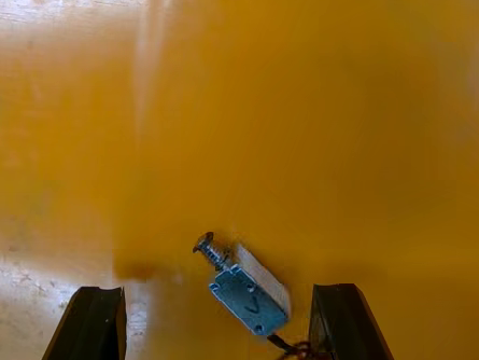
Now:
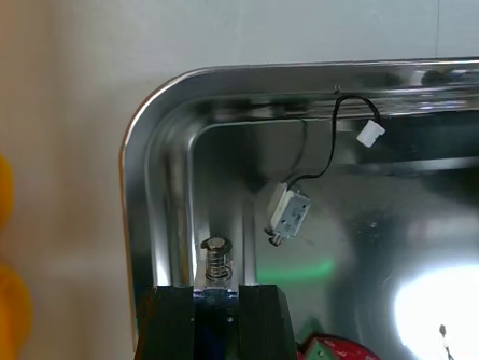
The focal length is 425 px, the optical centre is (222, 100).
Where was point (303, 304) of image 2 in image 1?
out of view
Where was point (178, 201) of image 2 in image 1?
out of view
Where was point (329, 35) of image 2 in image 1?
out of view
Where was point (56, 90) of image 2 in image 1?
out of view
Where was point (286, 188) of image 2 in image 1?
out of view
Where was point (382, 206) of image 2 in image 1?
out of view
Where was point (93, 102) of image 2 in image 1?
out of view
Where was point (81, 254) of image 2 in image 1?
out of view
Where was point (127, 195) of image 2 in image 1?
out of view
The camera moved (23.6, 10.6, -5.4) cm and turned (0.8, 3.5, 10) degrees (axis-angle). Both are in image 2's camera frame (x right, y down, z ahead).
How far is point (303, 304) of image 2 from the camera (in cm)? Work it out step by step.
Match in image 1: out of view, so can't triangulate
Estimated depth ~ 21.5 cm
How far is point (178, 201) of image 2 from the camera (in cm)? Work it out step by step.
Match in image 1: out of view, so can't triangulate
Estimated depth ~ 19.4 cm
